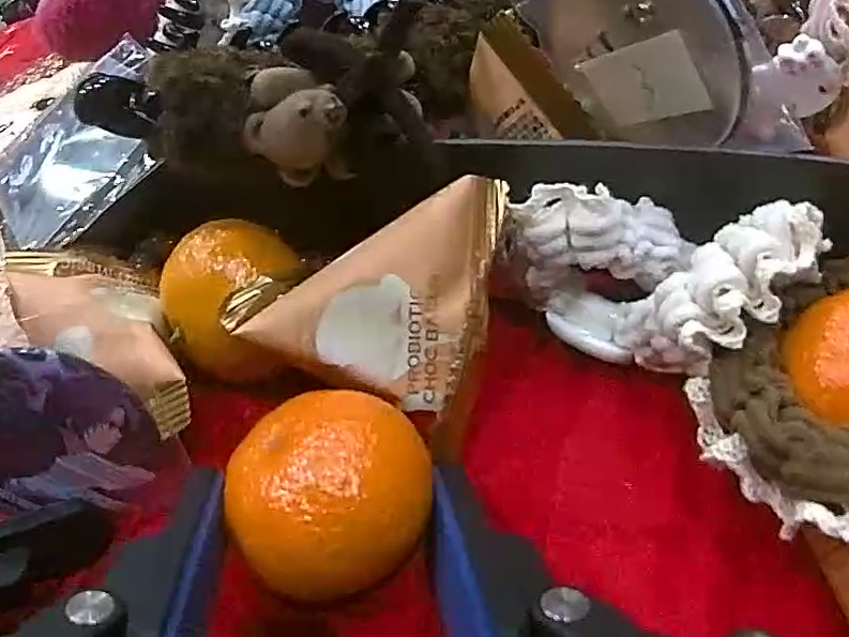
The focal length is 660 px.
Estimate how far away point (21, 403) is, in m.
0.12
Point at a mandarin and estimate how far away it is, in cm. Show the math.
Position in the image: (324, 503)
Opposite edges: (240, 551), (420, 434)
Span in the image = √((420 - 240)² + (551 - 434)²) = 215 px
True span ≈ 3.6 cm
Depth = focal length · true span / span in the image = 660 · 3.6 / 215 = 11.1 cm
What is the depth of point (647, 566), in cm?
10.3
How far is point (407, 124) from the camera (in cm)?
13.4
